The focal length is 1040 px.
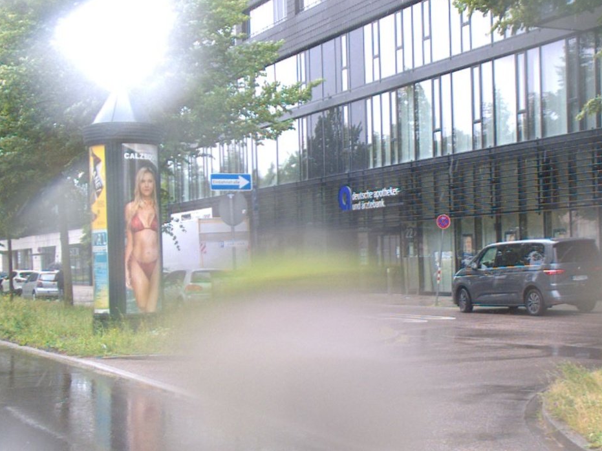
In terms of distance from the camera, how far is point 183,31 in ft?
86.5

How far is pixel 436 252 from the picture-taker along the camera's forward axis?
40.6 metres

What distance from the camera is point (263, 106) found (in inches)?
1055

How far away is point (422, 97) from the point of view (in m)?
40.8

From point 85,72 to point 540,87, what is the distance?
16.0 m

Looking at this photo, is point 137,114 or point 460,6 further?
point 137,114

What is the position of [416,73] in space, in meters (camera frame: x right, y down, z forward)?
(4.48, -5.59, 40.41)

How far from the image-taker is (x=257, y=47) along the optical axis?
88.0ft

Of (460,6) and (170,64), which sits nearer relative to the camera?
(460,6)

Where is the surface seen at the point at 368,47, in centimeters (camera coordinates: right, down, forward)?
(291, -722, 4457)

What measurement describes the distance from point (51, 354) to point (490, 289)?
13026 millimetres

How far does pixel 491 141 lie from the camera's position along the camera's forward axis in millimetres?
36818

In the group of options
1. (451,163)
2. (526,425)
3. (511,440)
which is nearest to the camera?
(511,440)

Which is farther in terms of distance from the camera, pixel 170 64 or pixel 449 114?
pixel 449 114

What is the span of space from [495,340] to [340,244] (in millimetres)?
33003

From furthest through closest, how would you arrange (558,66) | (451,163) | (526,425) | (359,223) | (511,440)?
(359,223) → (451,163) → (558,66) → (526,425) → (511,440)

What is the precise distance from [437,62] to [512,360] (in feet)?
80.4

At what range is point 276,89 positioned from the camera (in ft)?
87.0

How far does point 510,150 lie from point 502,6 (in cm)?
2503

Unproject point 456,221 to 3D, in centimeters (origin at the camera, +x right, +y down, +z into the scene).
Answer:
(576, -15, 3849)

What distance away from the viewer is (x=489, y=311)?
96.1 feet

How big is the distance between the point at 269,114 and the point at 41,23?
5.98 metres

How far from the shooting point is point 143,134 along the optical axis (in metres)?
22.3
